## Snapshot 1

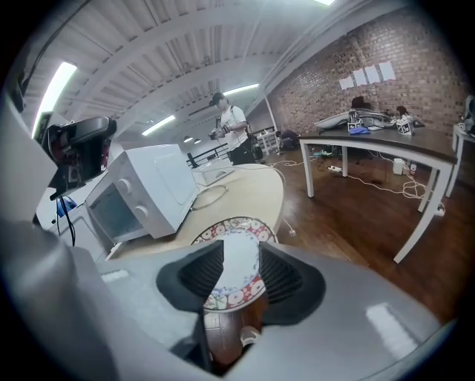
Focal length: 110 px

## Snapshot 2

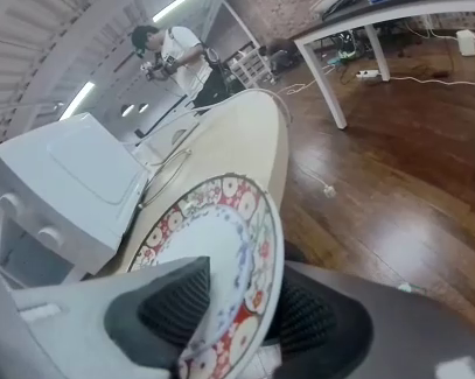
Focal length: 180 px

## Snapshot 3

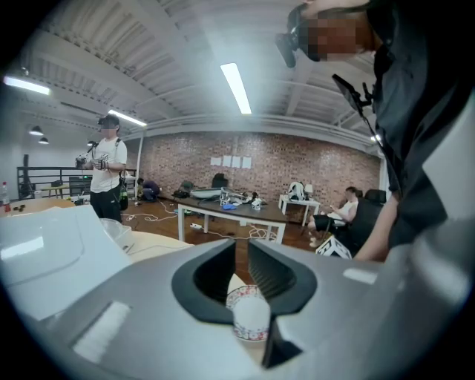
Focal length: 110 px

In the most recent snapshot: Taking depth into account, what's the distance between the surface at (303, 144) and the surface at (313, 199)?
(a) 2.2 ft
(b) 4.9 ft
(b) 4.9 ft
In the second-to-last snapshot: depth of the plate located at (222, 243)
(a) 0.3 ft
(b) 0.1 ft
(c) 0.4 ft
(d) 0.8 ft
(c) 0.4 ft
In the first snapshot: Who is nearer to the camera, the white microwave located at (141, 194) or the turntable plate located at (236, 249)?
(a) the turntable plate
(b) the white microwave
(a) the turntable plate
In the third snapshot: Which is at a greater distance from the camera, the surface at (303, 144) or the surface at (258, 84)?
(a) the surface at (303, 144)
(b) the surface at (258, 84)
(a) the surface at (303, 144)
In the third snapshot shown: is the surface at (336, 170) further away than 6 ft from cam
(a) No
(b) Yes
(b) Yes
